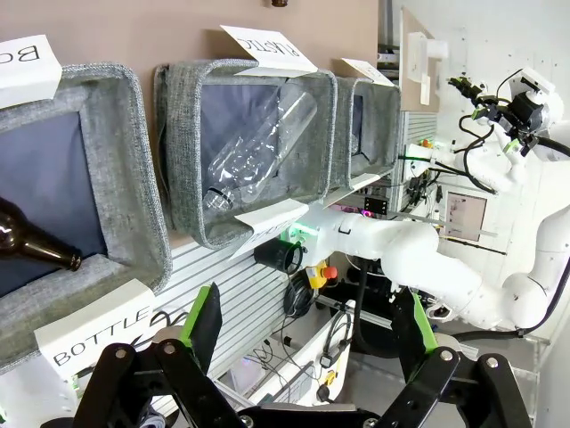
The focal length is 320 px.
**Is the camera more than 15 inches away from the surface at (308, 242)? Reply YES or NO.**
YES

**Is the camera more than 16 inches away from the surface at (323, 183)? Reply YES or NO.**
YES

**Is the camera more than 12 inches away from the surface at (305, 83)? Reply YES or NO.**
YES

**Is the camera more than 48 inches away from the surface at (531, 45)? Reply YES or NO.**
YES

